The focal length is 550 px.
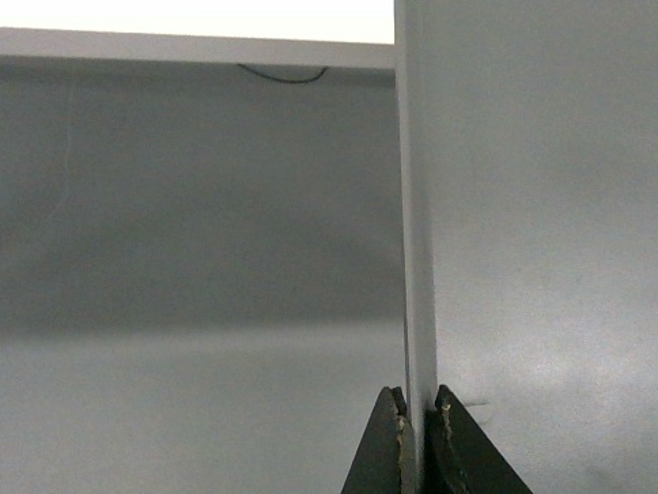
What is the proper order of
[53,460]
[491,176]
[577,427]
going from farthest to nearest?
[53,460], [491,176], [577,427]

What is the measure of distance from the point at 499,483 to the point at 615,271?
0.062 meters

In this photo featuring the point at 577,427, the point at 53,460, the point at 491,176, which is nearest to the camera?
the point at 577,427

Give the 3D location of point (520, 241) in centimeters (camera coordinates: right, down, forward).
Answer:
(4.1, -0.1, 11.6)

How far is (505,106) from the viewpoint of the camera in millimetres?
130

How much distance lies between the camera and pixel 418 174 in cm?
12.4

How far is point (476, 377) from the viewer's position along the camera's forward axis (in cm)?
10.7

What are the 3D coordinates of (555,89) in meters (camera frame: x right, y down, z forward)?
(0.054, -0.038, 0.131)

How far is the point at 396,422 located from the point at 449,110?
0.077 metres

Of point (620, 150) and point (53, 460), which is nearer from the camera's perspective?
point (620, 150)

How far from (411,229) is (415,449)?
2.23 inches

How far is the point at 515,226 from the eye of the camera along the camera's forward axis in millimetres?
118

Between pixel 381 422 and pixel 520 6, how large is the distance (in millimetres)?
112

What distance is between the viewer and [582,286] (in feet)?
0.363

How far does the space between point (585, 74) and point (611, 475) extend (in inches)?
3.63

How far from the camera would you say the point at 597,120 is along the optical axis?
0.127 metres

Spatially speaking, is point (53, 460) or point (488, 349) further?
point (53, 460)

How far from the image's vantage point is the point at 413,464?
0.076m

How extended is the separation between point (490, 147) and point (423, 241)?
1.09 inches

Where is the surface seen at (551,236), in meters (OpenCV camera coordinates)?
(0.048, -0.002, 0.116)

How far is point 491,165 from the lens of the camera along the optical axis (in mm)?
124

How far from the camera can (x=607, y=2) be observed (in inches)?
5.48
